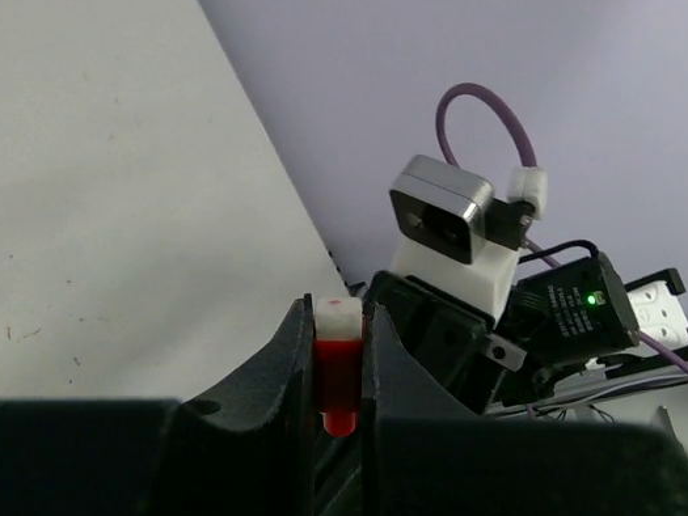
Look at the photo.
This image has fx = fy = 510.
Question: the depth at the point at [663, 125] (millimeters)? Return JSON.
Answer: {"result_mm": 674}

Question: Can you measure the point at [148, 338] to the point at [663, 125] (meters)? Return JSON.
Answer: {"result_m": 0.693}

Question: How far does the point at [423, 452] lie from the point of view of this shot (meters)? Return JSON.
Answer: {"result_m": 0.034}

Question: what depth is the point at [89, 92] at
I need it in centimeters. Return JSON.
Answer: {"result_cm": 50.0}

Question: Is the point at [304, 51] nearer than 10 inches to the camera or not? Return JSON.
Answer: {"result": false}

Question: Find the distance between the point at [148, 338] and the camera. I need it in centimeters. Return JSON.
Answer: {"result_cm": 46.3}

